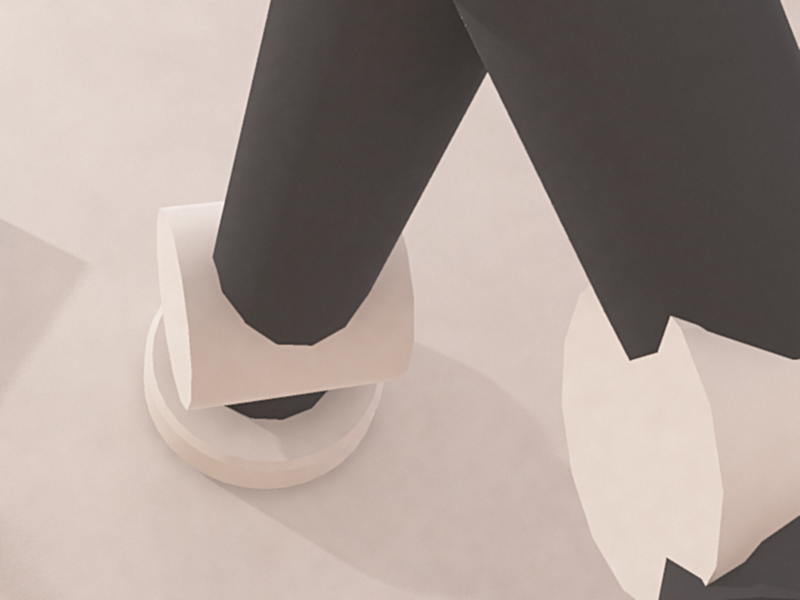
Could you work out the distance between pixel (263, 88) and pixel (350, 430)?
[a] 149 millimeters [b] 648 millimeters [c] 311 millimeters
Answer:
c
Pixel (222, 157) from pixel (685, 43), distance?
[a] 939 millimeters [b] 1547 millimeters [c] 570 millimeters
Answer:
c
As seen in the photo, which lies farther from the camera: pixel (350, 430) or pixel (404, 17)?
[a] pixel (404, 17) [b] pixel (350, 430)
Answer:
b
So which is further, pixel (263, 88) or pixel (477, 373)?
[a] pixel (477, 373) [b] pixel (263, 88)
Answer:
a
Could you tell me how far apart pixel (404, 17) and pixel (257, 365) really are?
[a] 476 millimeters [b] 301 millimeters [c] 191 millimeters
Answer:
b
